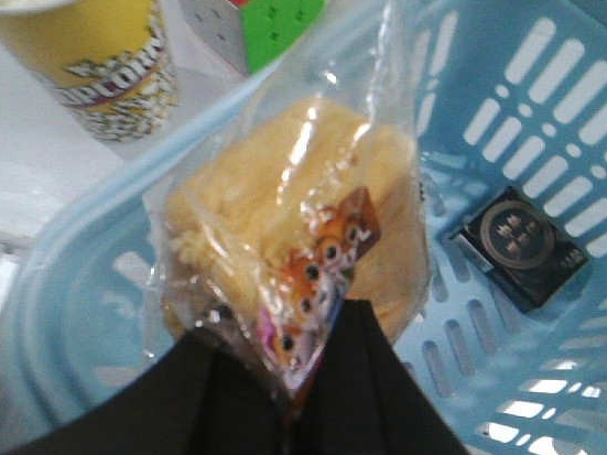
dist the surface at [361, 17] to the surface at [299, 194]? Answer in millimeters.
approx 53 millimeters
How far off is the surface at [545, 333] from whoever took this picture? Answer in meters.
It's roughly 0.370 meters from the lens.
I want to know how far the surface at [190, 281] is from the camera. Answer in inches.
Around 3.8 inches.
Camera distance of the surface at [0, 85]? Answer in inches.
That's 18.2 inches.
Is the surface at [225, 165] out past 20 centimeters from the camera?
No.
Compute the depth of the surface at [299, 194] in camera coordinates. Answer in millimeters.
I'd estimate 105 millimeters.
